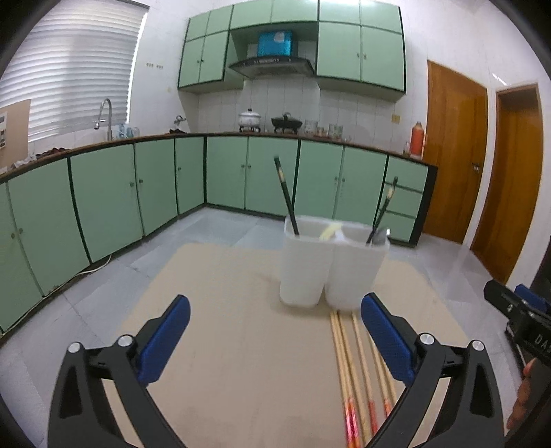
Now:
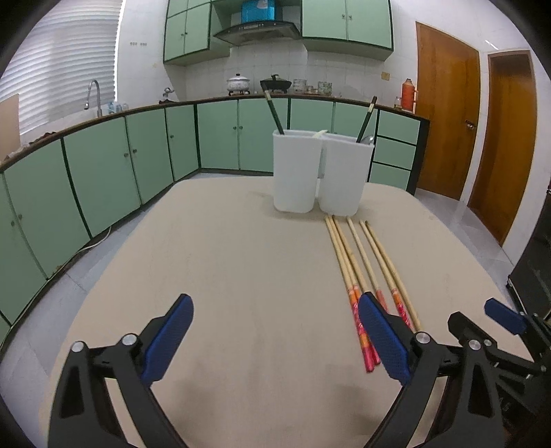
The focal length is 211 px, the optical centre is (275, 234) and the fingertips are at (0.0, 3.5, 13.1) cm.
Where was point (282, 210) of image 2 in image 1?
[288, 302]
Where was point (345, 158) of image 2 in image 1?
[356, 261]
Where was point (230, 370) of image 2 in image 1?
out of view
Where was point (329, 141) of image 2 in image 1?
[341, 245]
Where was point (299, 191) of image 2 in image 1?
[307, 286]
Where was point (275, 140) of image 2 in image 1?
[289, 241]
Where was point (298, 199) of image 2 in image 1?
[305, 293]
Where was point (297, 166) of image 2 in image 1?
[309, 267]
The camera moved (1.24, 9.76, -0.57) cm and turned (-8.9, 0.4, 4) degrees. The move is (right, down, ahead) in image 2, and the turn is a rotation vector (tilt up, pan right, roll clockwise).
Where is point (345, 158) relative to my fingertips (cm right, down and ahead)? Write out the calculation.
Same point in image 1: (356, 261)
Lens distortion: too large to triangulate
Depth ≈ 28.2 cm
Right of the camera ≈ 10.2 cm
Down from the camera ≈ -11.0 cm
From the fingertips = (right, down, depth) − fingertips = (10.2, -11.0, 28.2) − (0.0, 3.5, 13.1) = (10.2, -14.5, 15.1) cm
Between the fingers? no
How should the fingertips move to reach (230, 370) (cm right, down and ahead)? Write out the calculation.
Same point in image 1: out of view, so can't triangulate
Depth ≈ 13.8 cm
Right of the camera ≈ -3.5 cm
Down from the camera ≈ 10.7 cm
From the fingertips = (right, down, depth) − fingertips = (-3.5, 10.7, 13.8) − (0.0, 3.5, 13.1) = (-3.5, 7.2, 0.7) cm
Between the fingers? no
